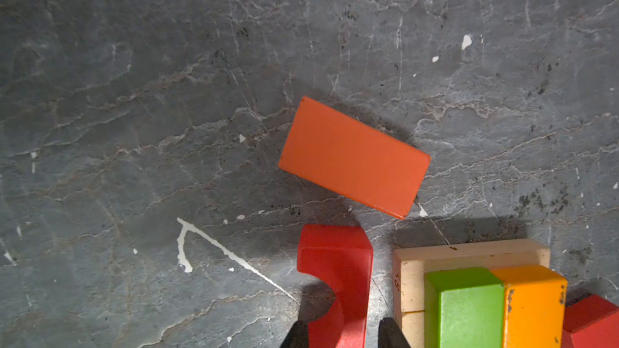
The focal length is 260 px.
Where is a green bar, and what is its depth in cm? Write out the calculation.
Position in the image: (465, 294)
Edge pixels: (425, 343), (501, 343)
Size in the image = 501 - 425 = 76 px
Physical size ≈ 3.3 cm
Distance = focal length * physical size / size in the image = 260 * 3.3 / 76 = 11.3 cm
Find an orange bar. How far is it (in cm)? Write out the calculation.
Position in the image: (338, 152)
Edge pixels: (290, 131), (419, 186)
Size in the image = sqrt((419 - 290)^2 + (186 - 131)^2) = 140 px
Physical size ≈ 5.9 cm
Distance = focal length * physical size / size in the image = 260 * 5.9 / 140 = 11.0 cm
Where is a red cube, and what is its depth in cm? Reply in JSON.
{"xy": [596, 345], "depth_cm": 13.8}
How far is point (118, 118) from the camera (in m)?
0.11
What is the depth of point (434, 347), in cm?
11.8
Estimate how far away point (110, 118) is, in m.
0.11
